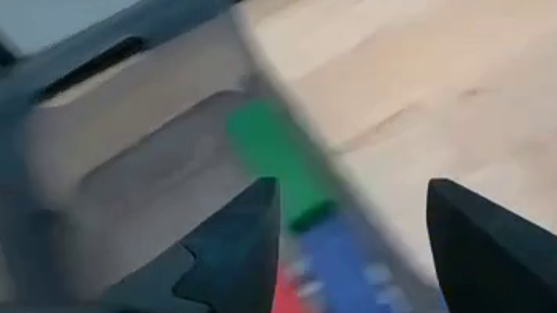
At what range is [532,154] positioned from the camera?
0.25m

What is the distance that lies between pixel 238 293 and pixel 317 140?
20.6 cm

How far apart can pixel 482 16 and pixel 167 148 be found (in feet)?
0.64

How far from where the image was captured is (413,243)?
24.7 centimetres

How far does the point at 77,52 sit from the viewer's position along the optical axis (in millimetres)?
231

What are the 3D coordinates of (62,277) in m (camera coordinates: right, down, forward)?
(-0.107, 0.060, 0.264)

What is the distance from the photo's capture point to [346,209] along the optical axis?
0.25m

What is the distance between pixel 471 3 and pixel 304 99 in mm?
114

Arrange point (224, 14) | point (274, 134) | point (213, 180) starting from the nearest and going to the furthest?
point (224, 14), point (274, 134), point (213, 180)

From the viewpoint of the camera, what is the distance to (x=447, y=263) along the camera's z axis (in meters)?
0.09

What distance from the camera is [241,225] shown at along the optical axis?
8.3cm

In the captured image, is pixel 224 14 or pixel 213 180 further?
pixel 213 180

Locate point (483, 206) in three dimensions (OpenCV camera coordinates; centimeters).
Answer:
(3.6, 0.9, 8.8)

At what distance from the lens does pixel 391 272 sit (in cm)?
22.3

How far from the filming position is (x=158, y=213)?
0.900 ft

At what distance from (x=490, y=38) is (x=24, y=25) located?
4.875ft

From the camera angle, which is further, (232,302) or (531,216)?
(531,216)

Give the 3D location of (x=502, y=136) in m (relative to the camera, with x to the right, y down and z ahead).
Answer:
(0.116, -0.011, 0.259)

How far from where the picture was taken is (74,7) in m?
1.46

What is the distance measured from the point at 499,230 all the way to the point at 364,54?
222 mm

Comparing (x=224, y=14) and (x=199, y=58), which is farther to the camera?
(x=199, y=58)

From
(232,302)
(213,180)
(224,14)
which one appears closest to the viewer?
(232,302)
